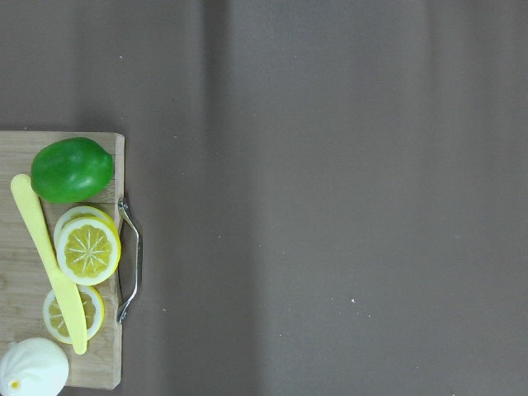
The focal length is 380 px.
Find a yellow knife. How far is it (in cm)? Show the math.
Location: (46, 256)
Edge pixels: (18, 175), (87, 348)
Size in the image = √((87 - 18)² + (348 - 175)²) = 186 px
Physical size ≈ 16.9 cm
Depth = focal length · physical size / size in the image = 380 · 16.9 / 186 = 34.5 cm
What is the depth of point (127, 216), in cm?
35.4
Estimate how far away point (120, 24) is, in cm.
35.9
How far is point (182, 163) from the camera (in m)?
0.36
